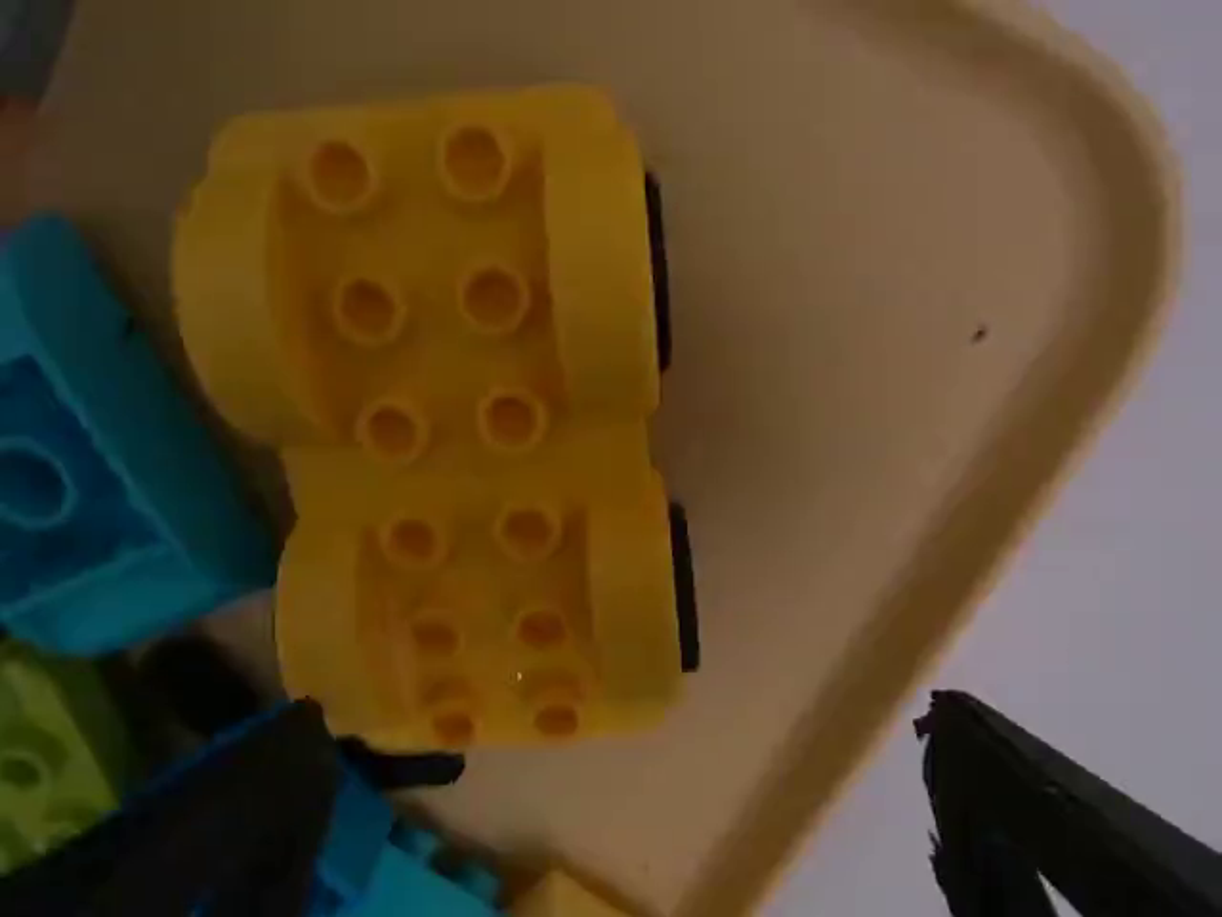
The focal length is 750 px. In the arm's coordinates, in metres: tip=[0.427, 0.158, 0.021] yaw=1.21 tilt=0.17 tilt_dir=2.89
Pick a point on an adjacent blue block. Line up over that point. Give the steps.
Adjacent blue block: pixel (128, 533)
Going straight down, the gripper lands at: (632, 686)
Offset right in the picture: about -0.072 m
Offset up in the picture: about 0.021 m
Picture right, in the arm's axes = (cos(yaw), sin(yaw)) = (cos(1.21), sin(1.21)) = (0.353, 0.936)
Picture up, in the arm's axes = (-sin(yaw), cos(yaw)) = (-0.936, 0.353)
Move = offset right * picture right + offset up * picture up = -0.072 * (0.353, 0.936) + 0.021 * (-0.936, 0.353) = (-0.045, -0.060) m
New position = tip + move = (0.427, 0.158) + (-0.045, -0.060) = (0.382, 0.098) m
Distance to move = sqrt((-0.045)^2 + (-0.060)^2) = 0.075 m
Lined up before the move (within 0.02 m)? 0.075 >= 0.02, so no
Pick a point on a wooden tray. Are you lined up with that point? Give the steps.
Wooden tray: pixel (923, 224)
Going straight down, the gripper lands at: (632, 686)
Offset right in the picture: about 0.045 m
Offset up in the picture: about 0.063 m
Picture right, in the arm's axes = (cos(yaw), sin(yaw)) = (cos(1.21), sin(1.21)) = (0.353, 0.936)
Picture up, in the arm's axes = (-sin(yaw), cos(yaw)) = (-0.936, 0.353)
Move = offset right * picture right + offset up * picture up = 0.045 * (0.353, 0.936) + 0.063 * (-0.936, 0.353) = (-0.043, 0.064) m
New position = tip + move = (0.427, 0.158) + (-0.043, 0.064) = (0.384, 0.222) m
Distance to move = sqrt((-0.043)^2 + 0.064^2) = 0.077 m
Lined up (within 0.02 m)? 0.077 >= 0.02, so no
